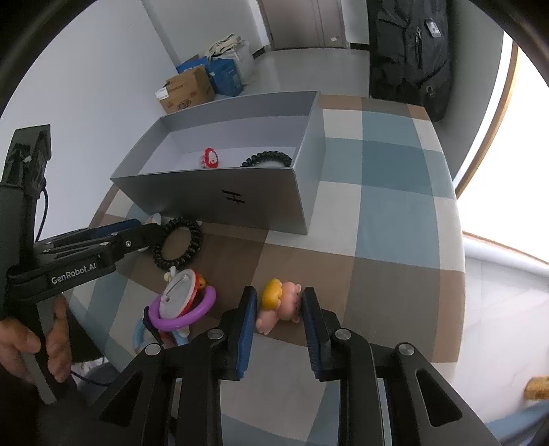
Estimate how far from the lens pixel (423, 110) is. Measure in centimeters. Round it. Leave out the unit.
19

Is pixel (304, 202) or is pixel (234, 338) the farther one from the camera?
pixel (304, 202)

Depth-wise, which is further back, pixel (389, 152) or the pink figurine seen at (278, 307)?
pixel (389, 152)

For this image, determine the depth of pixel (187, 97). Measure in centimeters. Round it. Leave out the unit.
85

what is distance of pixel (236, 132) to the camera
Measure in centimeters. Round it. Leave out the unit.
19

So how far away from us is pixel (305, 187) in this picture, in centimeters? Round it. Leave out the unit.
12

